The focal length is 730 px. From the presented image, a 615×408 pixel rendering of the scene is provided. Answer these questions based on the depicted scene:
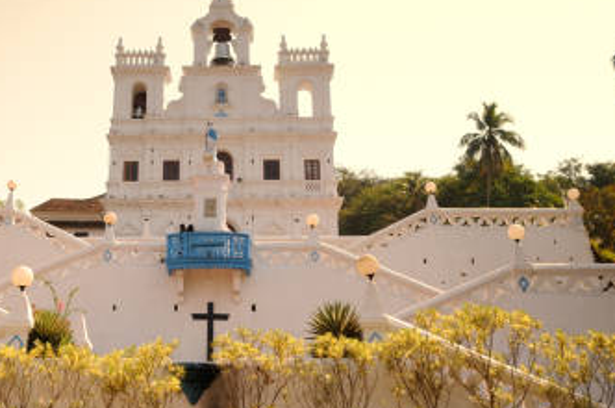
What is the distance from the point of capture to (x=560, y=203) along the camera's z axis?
5187cm

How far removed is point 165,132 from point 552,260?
2053 centimetres

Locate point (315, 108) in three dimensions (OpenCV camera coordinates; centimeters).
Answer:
(41, -506, 3890)

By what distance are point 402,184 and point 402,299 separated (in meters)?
36.4

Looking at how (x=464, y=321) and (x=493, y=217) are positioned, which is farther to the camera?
(x=493, y=217)

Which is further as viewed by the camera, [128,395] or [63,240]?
[63,240]

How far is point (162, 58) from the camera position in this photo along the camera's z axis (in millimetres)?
38973

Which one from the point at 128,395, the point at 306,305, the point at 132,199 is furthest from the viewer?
the point at 132,199

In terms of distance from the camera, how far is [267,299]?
19.5 metres

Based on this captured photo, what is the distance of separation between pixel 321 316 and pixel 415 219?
32.9ft

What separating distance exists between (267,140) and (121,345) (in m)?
20.3

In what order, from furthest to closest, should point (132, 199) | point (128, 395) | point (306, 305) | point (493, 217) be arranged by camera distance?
point (132, 199) → point (493, 217) → point (306, 305) → point (128, 395)

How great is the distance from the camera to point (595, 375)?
1147 cm

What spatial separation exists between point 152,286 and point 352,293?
526cm

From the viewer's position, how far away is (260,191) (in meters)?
36.6

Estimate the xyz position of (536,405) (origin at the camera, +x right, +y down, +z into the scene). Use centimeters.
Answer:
(319, 282, 1119)

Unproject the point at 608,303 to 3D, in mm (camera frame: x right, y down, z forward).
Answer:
(6320, 2054, 16758)

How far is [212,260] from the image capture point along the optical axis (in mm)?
18815

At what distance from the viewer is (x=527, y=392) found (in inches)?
440

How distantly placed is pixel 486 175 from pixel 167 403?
126 ft

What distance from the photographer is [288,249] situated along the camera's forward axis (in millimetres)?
19886

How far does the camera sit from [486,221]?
24750 mm

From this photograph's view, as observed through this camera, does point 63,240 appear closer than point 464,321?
No
